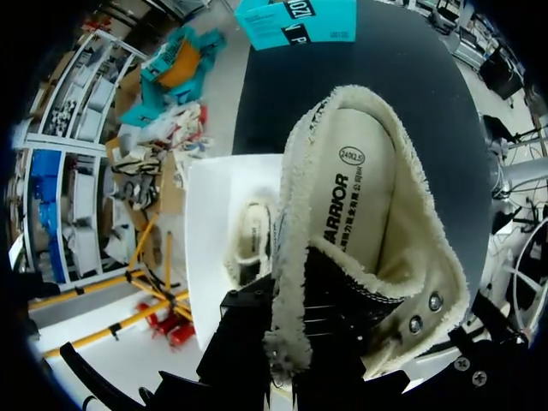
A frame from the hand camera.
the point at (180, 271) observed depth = 1.46 m.
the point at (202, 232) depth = 0.31 m.
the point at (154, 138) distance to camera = 1.21 m.
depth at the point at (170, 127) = 1.22 m.
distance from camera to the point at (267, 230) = 0.32 m.
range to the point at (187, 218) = 0.27 m.
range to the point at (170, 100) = 1.24 m.
